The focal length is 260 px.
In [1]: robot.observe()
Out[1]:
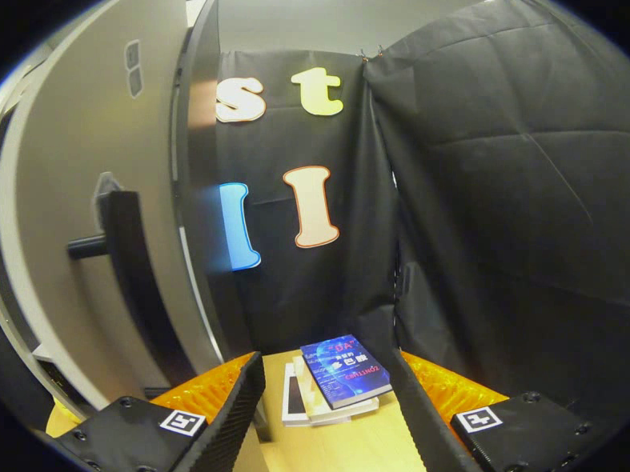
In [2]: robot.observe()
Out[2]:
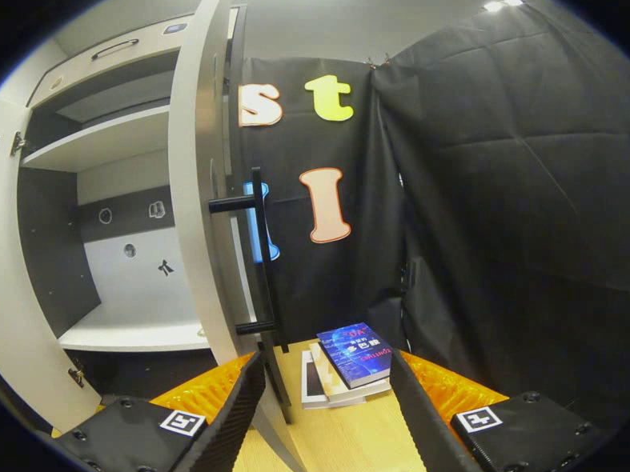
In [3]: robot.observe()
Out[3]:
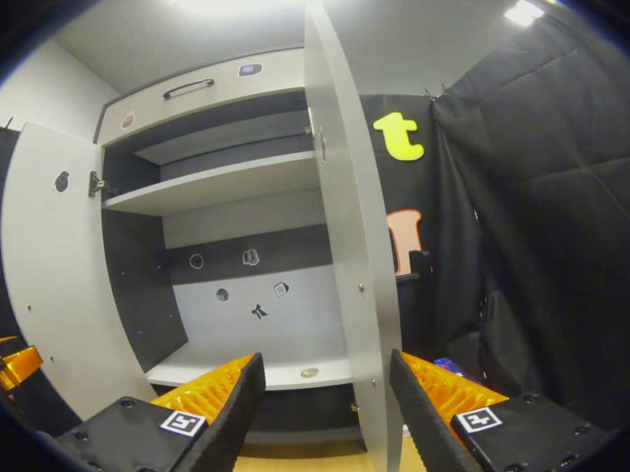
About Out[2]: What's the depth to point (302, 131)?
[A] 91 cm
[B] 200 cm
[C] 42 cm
[A] 91 cm
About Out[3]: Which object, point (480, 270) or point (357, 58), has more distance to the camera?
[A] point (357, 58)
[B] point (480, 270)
[A] point (357, 58)
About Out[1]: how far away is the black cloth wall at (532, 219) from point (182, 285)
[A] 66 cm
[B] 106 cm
[A] 66 cm
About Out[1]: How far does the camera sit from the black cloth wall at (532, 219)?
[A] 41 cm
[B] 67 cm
[A] 41 cm
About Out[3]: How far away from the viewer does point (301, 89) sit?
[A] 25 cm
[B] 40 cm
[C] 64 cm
[B] 40 cm
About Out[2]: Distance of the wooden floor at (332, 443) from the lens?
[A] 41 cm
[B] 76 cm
[A] 41 cm
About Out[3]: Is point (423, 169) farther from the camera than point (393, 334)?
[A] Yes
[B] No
[A] Yes
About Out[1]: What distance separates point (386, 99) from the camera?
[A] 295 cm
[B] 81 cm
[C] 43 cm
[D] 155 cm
[B] 81 cm
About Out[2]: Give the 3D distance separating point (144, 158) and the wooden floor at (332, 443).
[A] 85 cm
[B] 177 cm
[A] 85 cm
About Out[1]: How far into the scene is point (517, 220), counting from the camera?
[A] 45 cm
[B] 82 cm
[A] 45 cm
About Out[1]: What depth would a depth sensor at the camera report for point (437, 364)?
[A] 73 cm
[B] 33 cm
[A] 73 cm
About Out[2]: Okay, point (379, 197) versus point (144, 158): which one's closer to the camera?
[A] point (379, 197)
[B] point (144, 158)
[B] point (144, 158)
